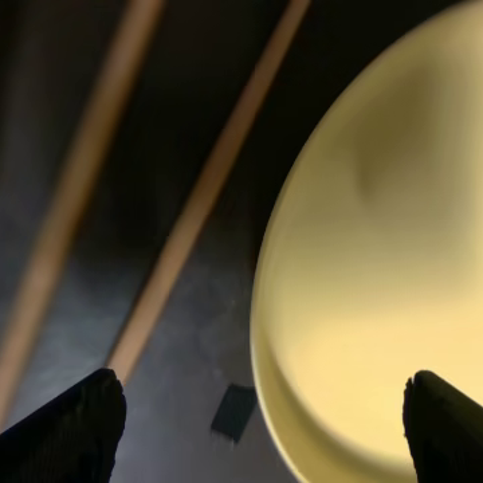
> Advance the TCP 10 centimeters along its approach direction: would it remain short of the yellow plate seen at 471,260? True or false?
False
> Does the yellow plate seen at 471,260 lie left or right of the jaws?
Relative to the end effector, the yellow plate seen at 471,260 falls on the right.
